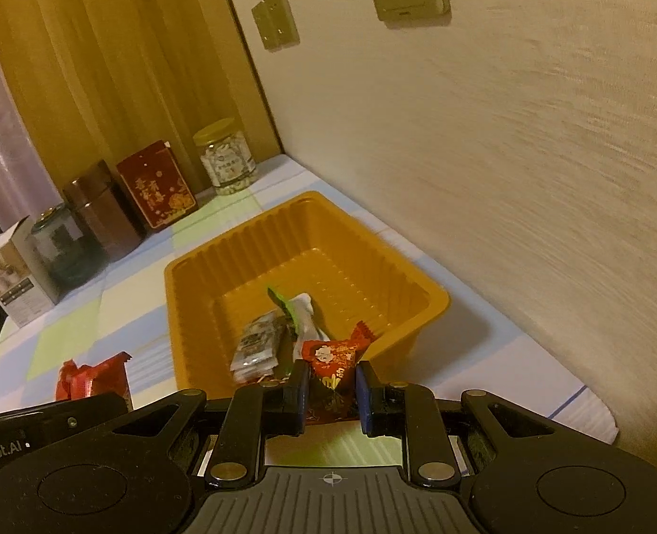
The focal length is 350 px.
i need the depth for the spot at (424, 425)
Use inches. It's roughly 2.8 inches from the lens.
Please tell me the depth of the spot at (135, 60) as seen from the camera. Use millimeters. About 551 millimeters.
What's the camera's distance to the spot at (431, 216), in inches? It's about 13.6 inches away.
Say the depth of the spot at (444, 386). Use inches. About 10.1 inches.
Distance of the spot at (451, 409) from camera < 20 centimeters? Yep.
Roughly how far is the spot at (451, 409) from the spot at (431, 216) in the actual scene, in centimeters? The distance is about 28.6 centimeters.
